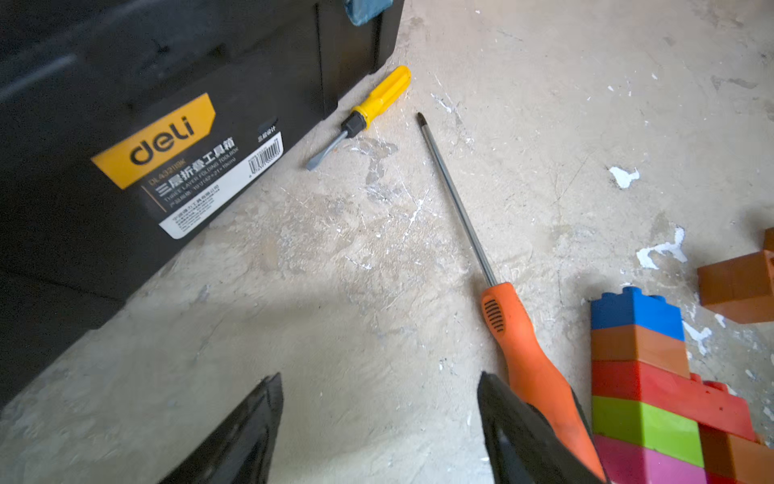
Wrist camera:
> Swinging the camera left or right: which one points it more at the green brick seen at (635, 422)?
right
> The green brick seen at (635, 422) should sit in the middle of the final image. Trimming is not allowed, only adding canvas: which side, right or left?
right
